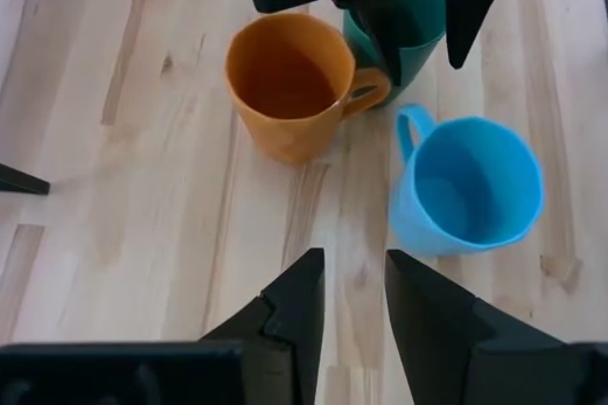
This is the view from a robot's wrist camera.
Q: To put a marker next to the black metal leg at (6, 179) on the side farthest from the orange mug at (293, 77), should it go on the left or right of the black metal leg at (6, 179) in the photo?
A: left
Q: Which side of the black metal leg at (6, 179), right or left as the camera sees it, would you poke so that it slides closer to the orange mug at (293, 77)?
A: left
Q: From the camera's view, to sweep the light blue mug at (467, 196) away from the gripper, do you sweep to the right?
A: yes
